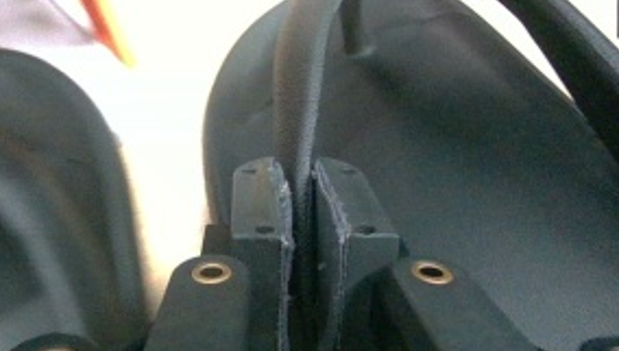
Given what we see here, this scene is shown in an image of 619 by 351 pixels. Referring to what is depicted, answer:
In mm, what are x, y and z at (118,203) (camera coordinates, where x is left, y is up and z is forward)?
(77, -11, 183)

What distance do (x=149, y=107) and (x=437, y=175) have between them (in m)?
0.146

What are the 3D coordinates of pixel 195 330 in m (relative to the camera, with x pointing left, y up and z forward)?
(0.015, -0.020, 0.059)

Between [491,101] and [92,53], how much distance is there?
20.3 centimetres

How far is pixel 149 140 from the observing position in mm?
234

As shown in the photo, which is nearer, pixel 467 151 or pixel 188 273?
pixel 188 273

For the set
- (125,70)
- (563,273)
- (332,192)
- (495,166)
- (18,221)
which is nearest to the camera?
(332,192)

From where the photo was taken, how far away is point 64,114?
0.195 meters

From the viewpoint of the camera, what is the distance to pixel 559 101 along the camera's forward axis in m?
0.204

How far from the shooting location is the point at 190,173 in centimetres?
22.6

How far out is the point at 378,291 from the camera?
3.02 inches

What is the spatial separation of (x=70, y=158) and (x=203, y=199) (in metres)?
0.062

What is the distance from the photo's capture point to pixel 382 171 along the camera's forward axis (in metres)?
0.185

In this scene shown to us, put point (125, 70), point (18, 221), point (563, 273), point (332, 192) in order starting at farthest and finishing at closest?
point (125, 70)
point (563, 273)
point (18, 221)
point (332, 192)

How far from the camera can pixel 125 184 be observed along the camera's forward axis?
19.5 cm

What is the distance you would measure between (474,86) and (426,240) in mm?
76

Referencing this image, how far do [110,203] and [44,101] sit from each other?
61 mm

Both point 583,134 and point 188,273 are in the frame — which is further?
point 583,134

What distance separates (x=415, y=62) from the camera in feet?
0.693

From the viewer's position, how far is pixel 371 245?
0.252 feet

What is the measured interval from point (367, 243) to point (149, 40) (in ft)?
0.806

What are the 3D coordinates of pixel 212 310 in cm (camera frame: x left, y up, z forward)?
(1.3, -1.8, 6.3)

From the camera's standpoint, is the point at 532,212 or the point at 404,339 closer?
the point at 404,339
